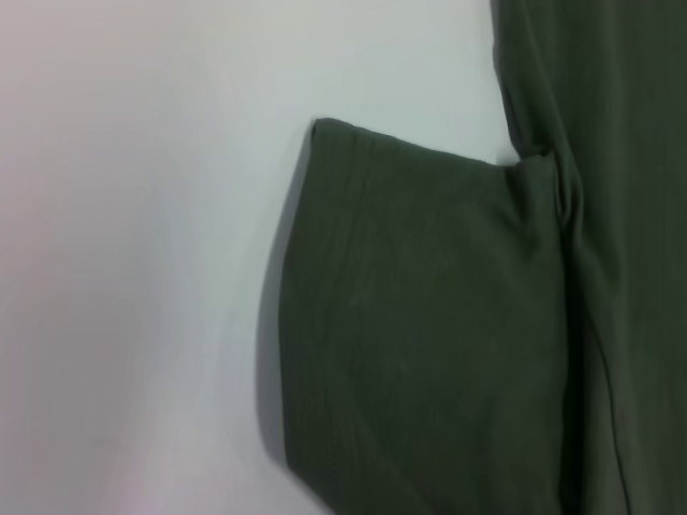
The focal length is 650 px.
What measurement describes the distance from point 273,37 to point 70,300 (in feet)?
0.350

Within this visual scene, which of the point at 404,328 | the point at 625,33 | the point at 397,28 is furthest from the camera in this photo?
the point at 625,33

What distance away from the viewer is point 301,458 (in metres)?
0.177

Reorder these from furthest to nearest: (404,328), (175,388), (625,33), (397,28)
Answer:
1. (625,33)
2. (397,28)
3. (404,328)
4. (175,388)

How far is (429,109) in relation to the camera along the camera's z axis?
232mm

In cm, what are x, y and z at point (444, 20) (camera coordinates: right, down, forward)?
(4.0, -9.0, 24.6)

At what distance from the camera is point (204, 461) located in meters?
0.169

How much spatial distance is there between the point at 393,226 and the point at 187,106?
7.3 centimetres

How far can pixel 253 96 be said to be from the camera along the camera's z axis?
205mm

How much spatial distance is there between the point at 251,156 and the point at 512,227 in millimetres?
93

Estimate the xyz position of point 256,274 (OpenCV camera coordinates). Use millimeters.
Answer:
(-23, 3, 189)

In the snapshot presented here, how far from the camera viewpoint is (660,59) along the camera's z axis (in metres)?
0.286

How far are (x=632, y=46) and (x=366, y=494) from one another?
0.217 m

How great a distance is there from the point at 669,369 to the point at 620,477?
0.157 feet

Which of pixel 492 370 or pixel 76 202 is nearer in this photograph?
pixel 76 202

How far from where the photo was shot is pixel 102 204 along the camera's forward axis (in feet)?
0.582

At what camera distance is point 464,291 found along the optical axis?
213mm

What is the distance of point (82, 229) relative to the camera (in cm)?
17.3

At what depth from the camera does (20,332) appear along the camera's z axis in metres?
0.161

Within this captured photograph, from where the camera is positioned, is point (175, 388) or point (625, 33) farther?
point (625, 33)

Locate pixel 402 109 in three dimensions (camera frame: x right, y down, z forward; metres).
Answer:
(0.023, -0.053, 0.227)

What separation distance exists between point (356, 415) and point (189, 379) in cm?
4.8
